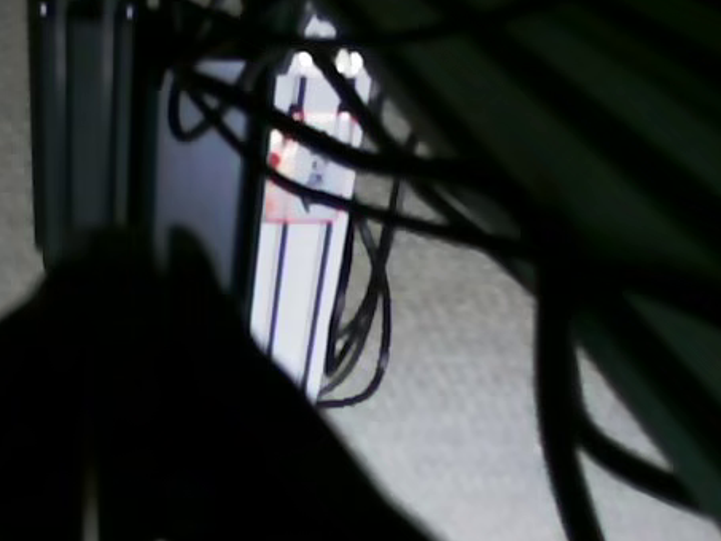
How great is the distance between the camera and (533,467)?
86.1 centimetres

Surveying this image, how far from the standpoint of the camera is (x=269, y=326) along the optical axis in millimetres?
656

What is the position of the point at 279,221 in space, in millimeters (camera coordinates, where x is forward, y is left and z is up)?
(611, 58, 33)

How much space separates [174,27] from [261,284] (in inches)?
7.42

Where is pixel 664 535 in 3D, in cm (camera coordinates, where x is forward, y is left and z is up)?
(94.1, -29.2, -26.7)

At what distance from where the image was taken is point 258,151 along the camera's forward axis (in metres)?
0.58

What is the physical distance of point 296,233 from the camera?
61.8 cm

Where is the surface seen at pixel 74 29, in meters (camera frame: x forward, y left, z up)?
(0.533, 0.178, 0.152)

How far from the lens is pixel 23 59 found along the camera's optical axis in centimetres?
55.5

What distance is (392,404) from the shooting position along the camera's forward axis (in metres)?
0.78

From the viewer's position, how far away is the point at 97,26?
1.757 ft

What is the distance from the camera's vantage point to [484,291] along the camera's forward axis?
0.74 meters

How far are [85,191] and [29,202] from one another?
55mm

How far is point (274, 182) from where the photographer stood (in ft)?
1.90

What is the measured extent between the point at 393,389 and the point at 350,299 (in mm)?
108

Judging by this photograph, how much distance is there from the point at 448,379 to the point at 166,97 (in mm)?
363

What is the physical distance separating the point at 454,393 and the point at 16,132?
17.00 inches
